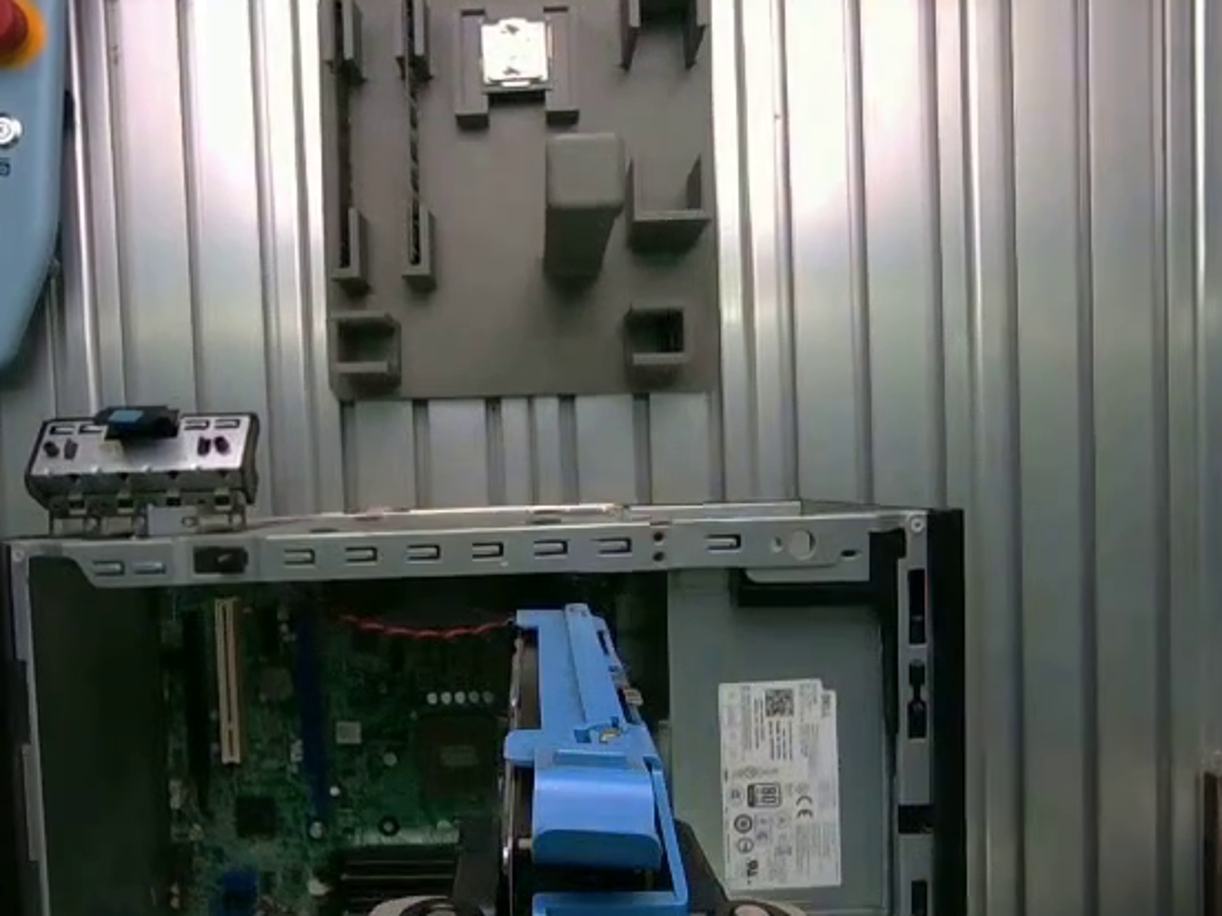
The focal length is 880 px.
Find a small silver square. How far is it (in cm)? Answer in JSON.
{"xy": [513, 41], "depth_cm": 45.0}
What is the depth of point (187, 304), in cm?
47.9
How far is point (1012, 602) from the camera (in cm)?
47.4
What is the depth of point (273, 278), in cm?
47.8
